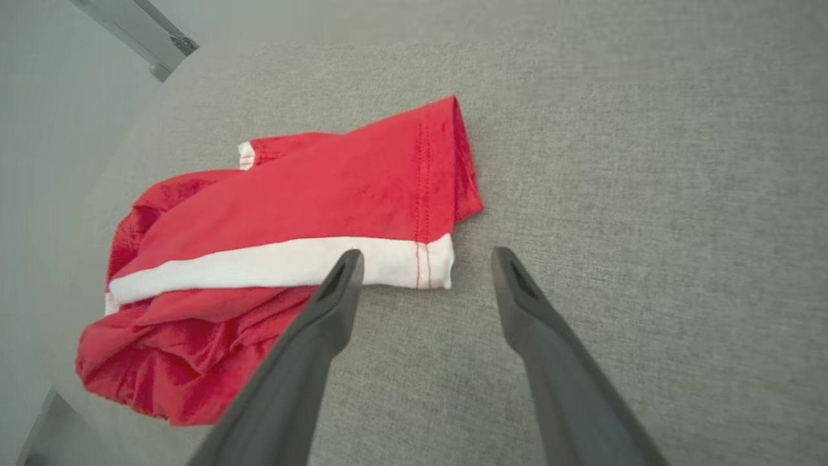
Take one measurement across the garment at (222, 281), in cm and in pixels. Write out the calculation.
Real size ≈ 25.7 cm
Opposite edges: (75, 365), (468, 141)
Size in pixels = √((468 - 75)² + (365 - 141)²) = 452 px
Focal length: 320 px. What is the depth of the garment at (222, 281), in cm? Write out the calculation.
Depth = focal length · real size / size in pixels = 320 · 25.7 / 452 = 18.2 cm
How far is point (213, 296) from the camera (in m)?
0.160
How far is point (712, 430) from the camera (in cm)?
10.6
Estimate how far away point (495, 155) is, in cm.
17.6
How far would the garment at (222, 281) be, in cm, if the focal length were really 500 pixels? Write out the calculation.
Depth = focal length · real size / size in pixels = 500 · 25.7 / 452 = 28.4 cm
